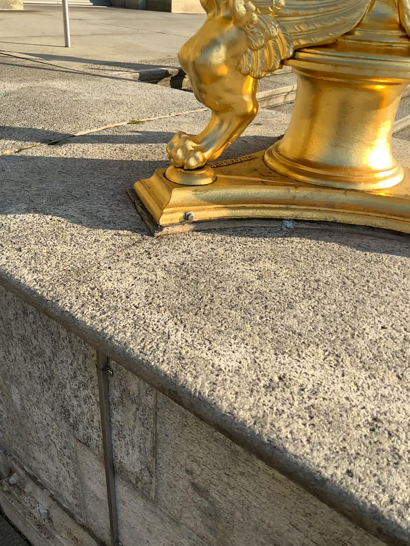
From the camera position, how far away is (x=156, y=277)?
2.46 feet

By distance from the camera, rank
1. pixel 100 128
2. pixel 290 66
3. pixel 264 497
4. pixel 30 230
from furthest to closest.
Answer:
1. pixel 100 128
2. pixel 30 230
3. pixel 290 66
4. pixel 264 497

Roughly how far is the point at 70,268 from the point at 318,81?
2.02 ft

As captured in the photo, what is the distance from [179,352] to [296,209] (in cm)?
46

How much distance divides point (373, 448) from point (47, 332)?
0.74 metres

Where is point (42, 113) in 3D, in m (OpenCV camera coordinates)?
(-0.55, -0.52, 1.54)

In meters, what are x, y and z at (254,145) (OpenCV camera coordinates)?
(0.16, -0.39, 1.46)

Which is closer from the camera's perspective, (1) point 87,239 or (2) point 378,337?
(2) point 378,337

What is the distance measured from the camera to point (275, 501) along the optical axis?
73 centimetres

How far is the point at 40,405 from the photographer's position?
120 cm

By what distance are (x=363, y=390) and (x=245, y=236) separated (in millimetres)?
402

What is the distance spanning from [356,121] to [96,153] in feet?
2.22

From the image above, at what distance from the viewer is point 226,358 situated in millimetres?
599

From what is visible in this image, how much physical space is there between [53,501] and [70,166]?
1.03 metres

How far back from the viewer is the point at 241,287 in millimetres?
735

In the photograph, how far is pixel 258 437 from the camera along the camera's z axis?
51 cm

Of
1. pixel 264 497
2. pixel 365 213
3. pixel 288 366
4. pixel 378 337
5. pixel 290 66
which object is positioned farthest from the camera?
pixel 365 213

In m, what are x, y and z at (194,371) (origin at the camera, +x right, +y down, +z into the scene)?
(-0.01, 0.13, 0.58)

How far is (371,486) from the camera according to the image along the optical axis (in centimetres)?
46

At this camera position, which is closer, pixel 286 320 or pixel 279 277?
pixel 286 320

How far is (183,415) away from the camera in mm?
800

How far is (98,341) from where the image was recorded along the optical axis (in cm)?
63
